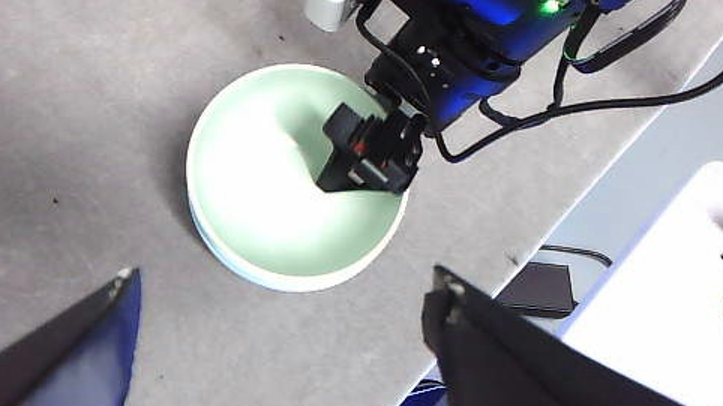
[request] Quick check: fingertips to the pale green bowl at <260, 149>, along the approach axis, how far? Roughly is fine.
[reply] 0.32 m ahead.
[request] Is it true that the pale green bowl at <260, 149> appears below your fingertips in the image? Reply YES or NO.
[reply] NO.
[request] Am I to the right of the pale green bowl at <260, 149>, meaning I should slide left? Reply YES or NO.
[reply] YES
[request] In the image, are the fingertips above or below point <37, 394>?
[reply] The fingertips appear above point <37, 394> in the image.
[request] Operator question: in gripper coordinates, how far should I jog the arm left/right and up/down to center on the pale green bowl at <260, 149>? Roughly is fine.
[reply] Move the gripper 0.02 m left and 0.09 m down.
